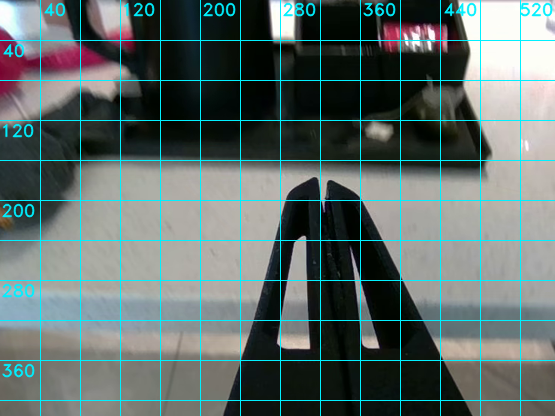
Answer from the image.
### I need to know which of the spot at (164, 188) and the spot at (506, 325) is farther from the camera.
the spot at (164, 188)

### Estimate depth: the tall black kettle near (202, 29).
~42.4 cm

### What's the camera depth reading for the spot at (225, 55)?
~44.2 cm

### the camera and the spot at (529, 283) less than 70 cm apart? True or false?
true

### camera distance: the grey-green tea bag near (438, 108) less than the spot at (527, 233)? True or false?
false

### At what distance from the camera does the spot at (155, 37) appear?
~43.2 cm

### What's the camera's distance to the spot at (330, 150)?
~41.8 cm

